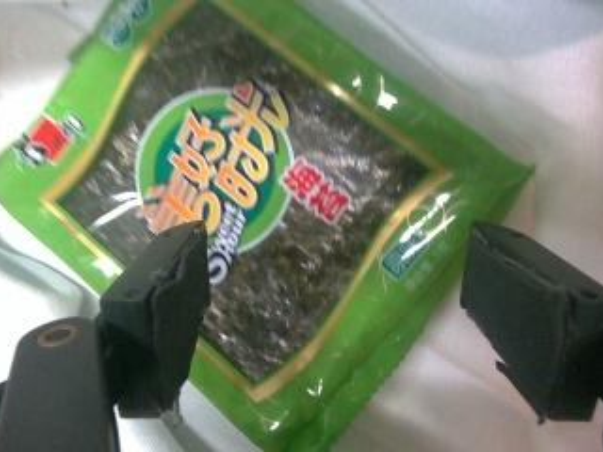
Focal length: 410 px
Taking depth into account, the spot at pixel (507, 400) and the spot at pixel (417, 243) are 2.3 inches apart.
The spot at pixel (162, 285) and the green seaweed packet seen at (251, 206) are 2.1 inches apart.
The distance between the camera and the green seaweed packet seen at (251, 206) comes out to 4.8 inches.
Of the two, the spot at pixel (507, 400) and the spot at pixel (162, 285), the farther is the spot at pixel (507, 400).
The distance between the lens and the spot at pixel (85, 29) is 6.0 inches.
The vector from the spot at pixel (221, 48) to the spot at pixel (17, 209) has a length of 3.3 inches.
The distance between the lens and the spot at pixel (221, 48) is 4.8 inches.
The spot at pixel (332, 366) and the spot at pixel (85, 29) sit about 5.8 inches from each other.
